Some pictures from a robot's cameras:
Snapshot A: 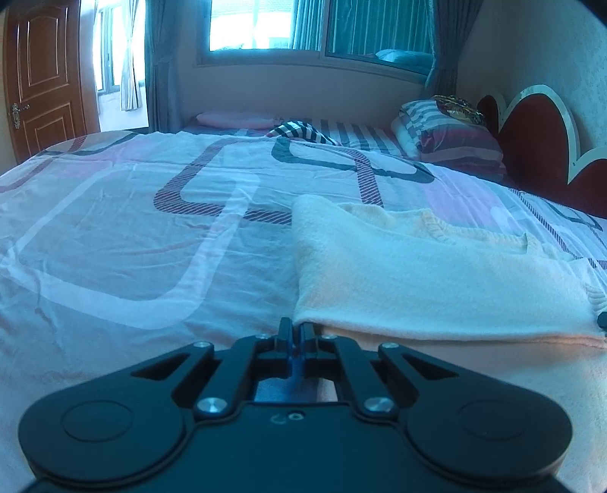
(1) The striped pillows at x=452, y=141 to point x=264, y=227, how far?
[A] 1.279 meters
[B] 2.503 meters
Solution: [A] 1.279 meters
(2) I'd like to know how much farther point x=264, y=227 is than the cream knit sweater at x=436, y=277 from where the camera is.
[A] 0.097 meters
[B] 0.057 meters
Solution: [B] 0.057 meters
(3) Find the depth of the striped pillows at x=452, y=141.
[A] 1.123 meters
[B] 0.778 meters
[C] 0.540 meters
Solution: [A] 1.123 meters
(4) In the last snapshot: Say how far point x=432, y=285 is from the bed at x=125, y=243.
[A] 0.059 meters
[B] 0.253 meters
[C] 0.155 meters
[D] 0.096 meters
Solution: [B] 0.253 meters
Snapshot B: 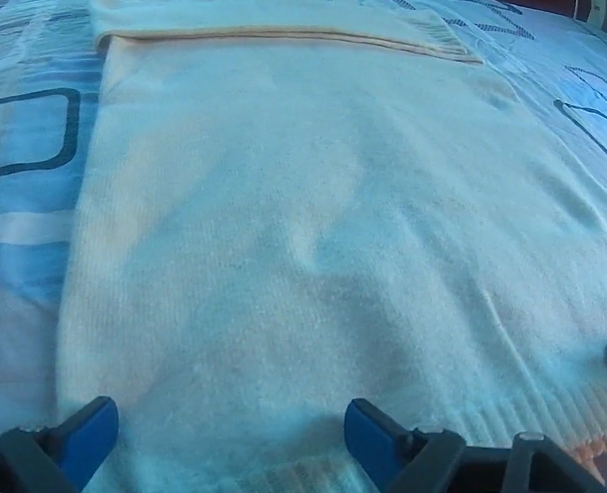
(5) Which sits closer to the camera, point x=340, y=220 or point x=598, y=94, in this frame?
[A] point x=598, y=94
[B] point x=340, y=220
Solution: [B] point x=340, y=220
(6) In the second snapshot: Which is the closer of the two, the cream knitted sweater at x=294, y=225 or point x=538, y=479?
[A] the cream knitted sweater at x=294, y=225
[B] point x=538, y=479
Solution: [B] point x=538, y=479
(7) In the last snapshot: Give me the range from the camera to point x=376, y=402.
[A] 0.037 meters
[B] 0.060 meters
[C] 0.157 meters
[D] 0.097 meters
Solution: [C] 0.157 meters
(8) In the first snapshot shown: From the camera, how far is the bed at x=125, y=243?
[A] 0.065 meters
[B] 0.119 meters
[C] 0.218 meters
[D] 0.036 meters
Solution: [C] 0.218 meters
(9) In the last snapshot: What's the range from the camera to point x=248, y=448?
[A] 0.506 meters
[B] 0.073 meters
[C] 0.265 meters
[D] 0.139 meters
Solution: [D] 0.139 meters
